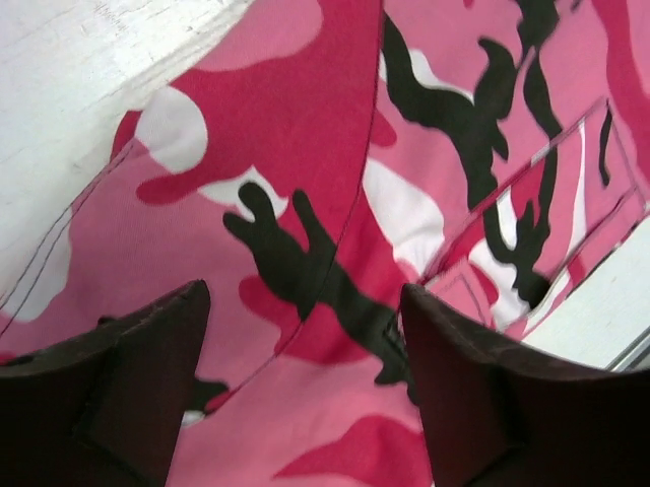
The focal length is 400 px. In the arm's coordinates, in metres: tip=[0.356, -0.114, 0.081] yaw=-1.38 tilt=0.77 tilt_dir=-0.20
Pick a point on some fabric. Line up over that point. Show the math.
Fabric: pixel (355, 149)
Going straight down, the gripper lands at: (272, 263)
Gap right in the image ≈ 0.045 m
Gap up in the image ≈ 0.055 m
Image right, in the arm's axes = (cos(yaw), sin(yaw)) = (cos(-1.38), sin(-1.38)) = (0.190, -0.982)
Image up, in the arm's axes = (-sin(yaw), cos(yaw)) = (0.982, 0.190)
Move = gap right * image right + gap up * image up = 0.045 * (0.190, -0.982) + 0.055 * (0.982, 0.190) = (0.063, -0.034) m
Target = tip + move = (0.356, -0.114) + (0.063, -0.034) = (0.419, -0.148) m
Distance to move = sqrt(0.063^2 + (-0.034)^2) = 0.072 m
Lined up before moving (within 0.02 m)? 0.072 >= 0.02, so no
